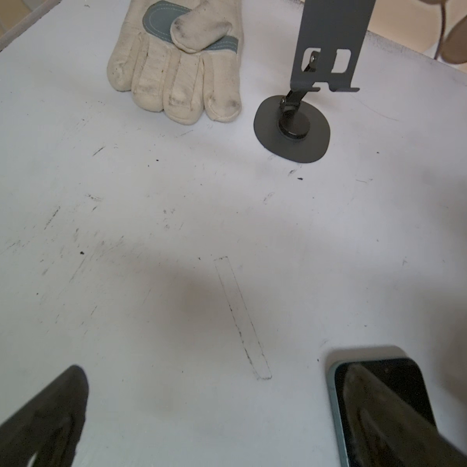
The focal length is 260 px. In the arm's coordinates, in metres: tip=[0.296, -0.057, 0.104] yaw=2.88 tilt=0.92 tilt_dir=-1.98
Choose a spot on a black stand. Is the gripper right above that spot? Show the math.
Black stand: at (325, 48)
Where the gripper would land: (191, 371)
Gap right in the picture ≈ 0.091 m
Gap up in the picture ≈ 0.219 m
Picture right, in the arm's axes = (cos(yaw), sin(yaw)) = (cos(2.88), sin(2.88)) = (-0.966, 0.259)
Picture up, in the arm's axes = (-sin(yaw), cos(yaw)) = (-0.259, -0.966)
Move = gap right × picture right + gap up × picture up = 0.091 × (-0.966, 0.259) + 0.219 × (-0.259, -0.966) = (-0.145, -0.188) m
Target = tip + move = (0.296, -0.057) + (-0.145, -0.188) = (0.151, -0.245) m
Distance to move = √((-0.145)² + (-0.188)²) = 0.237 m
Lined up (within 0.02 m)? 0.237 ≥ 0.02, so no
